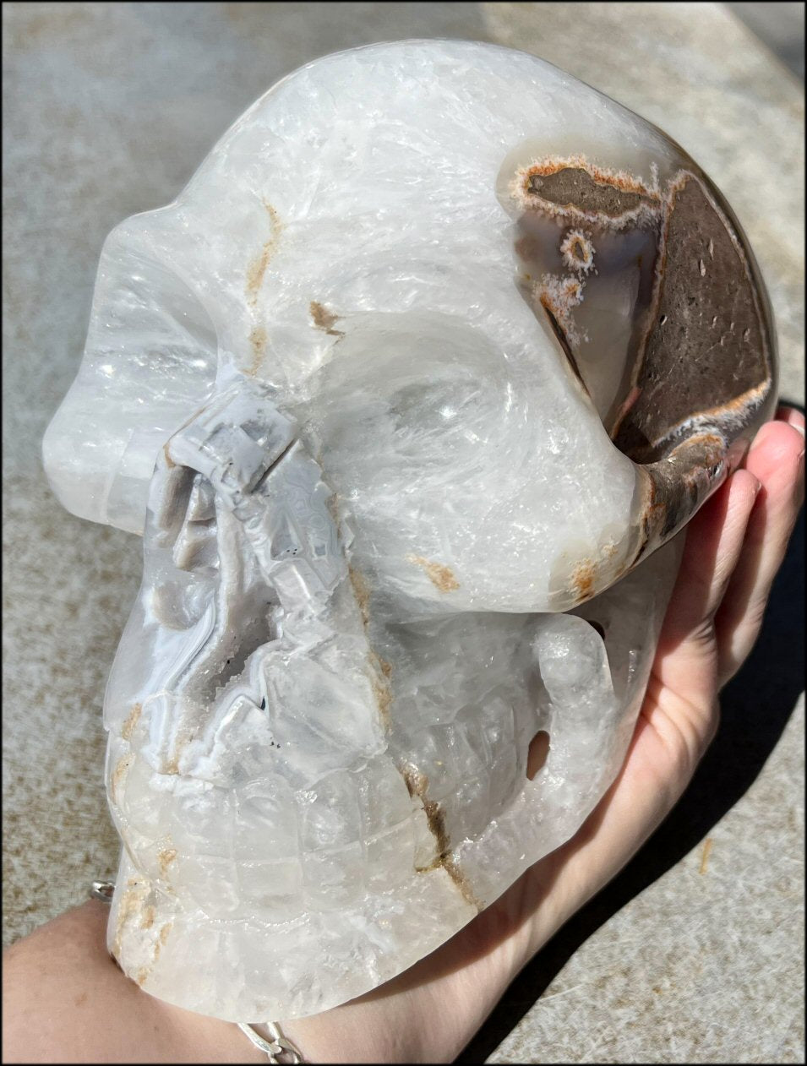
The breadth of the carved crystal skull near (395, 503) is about 0.121 m.
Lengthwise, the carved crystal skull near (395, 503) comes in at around 0.190 m.
